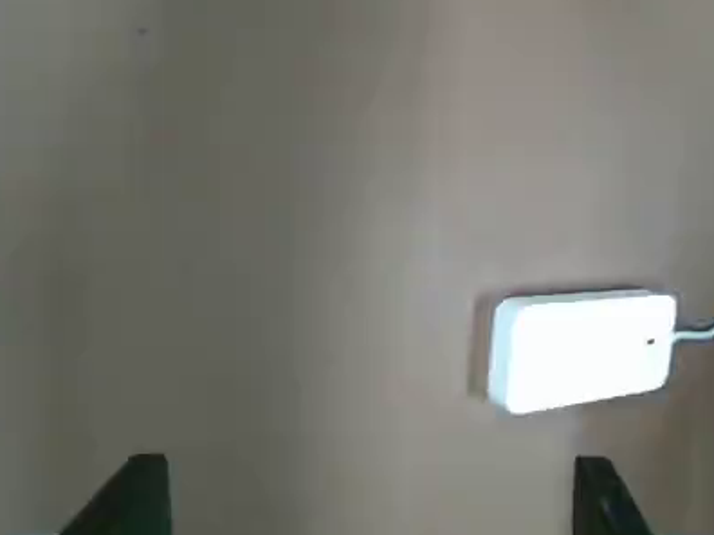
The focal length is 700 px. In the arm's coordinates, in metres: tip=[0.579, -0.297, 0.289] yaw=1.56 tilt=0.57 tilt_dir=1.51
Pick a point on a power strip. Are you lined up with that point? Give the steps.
Power strip: pixel (581, 348)
Going straight down, the gripper lands at: (131, 263)
Gap right in the picture ≈ 0.332 m
Gap up in the picture ≈ -0.100 m
Picture right, in the arm's axes = (cos(yaw), sin(yaw)) = (cos(1.56), sin(1.56)) = (0.011, 1.000)
Picture up, in the arm's axes = (-sin(yaw), cos(yaw)) = (-1.000, 0.011)
Move = gap right × picture right + gap up × picture up = 0.332 × (0.011, 1.000) + (-0.100) × (-1.000, 0.011) = (0.104, 0.331) m
Goal = tip + move = (0.579, -0.297) + (0.104, 0.331) = (0.683, 0.034) m
Length of the move = √(0.104² + 0.331²) = 0.347 m
Lined up (within 0.02 m)? 0.347 ≥ 0.02, so no
